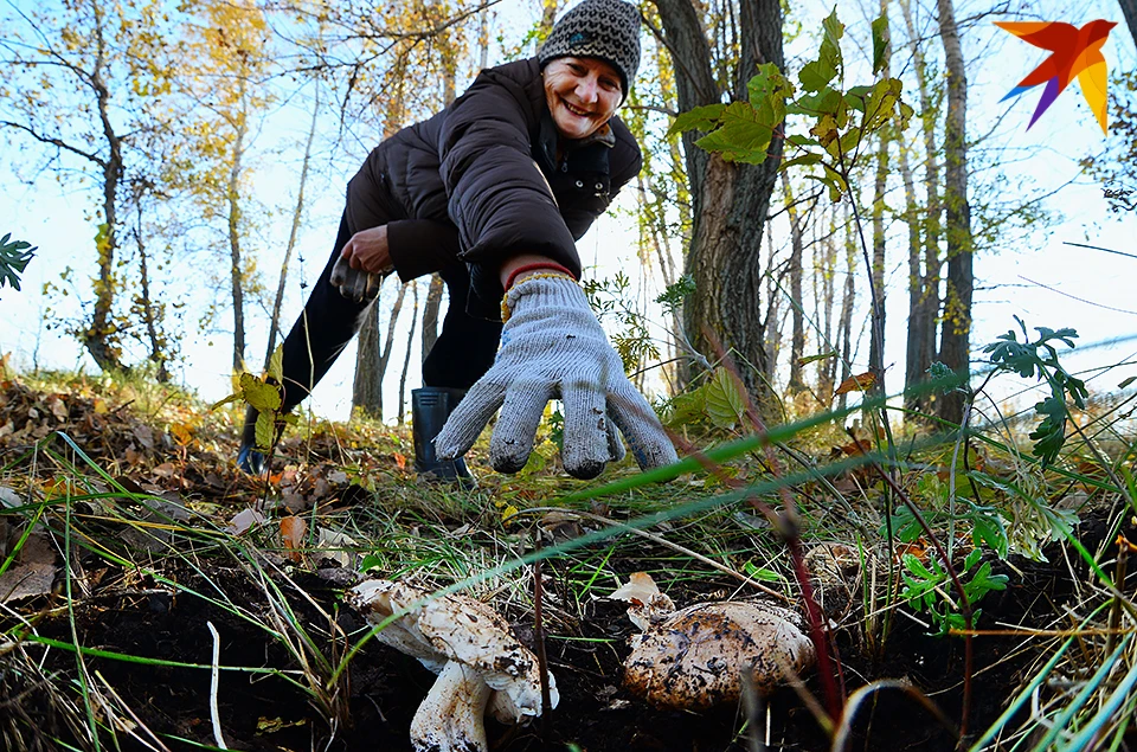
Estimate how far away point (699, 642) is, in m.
0.96
